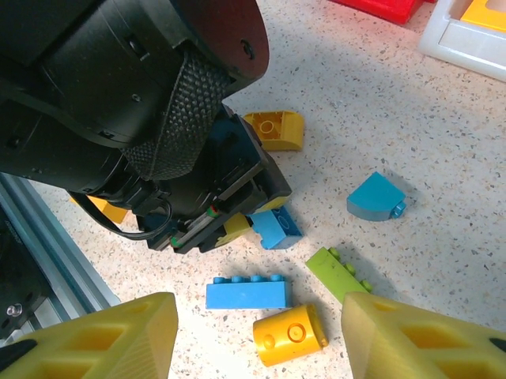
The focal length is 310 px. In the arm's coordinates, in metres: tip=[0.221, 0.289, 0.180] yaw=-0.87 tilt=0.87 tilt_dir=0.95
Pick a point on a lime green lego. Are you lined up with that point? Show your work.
Lime green lego: pixel (336, 275)
Going straight down, the gripper lands at: (315, 312)
Gap right in the picture ≈ 0.019 m
Gap up in the picture ≈ 0.024 m
Picture right, in the arm's axes = (cos(yaw), sin(yaw)) = (cos(-0.87), sin(-0.87)) = (0.645, -0.764)
Picture up, in the arm's axes = (-sin(yaw), cos(yaw)) = (0.764, 0.645)
Move = gap right · picture right + gap up · picture up = 0.019 · (0.645, -0.764) + 0.024 · (0.764, 0.645) = (0.031, 0.001) m
Target = tip + move = (0.221, 0.289) + (0.031, 0.001) = (0.252, 0.290) m
Length of the move = √(0.031² + 0.001²) = 0.031 m
Lined up (within 0.02 m)? 0.031 ≥ 0.02, so no
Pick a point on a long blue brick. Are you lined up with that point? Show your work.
Long blue brick: pixel (238, 292)
Going straight down, the gripper lands at: (315, 312)
Gap right in the picture ≈ -0.056 m
Gap up in the picture ≈ 0.014 m
Picture right, in the arm's axes = (cos(yaw), sin(yaw)) = (cos(-0.87), sin(-0.87)) = (0.645, -0.764)
Picture up, in the arm's axes = (-sin(yaw), cos(yaw)) = (0.764, 0.645)
Move = gap right · picture right + gap up · picture up = -0.056 · (0.645, -0.764) + 0.014 · (0.764, 0.645) = (-0.025, 0.052) m
Target = tip + move = (0.221, 0.289) + (-0.025, 0.052) = (0.196, 0.341) m
Length of the move = √((-0.025)² + 0.052²) = 0.058 m
Lined up (within 0.02 m)? 0.058 ≥ 0.02, so no
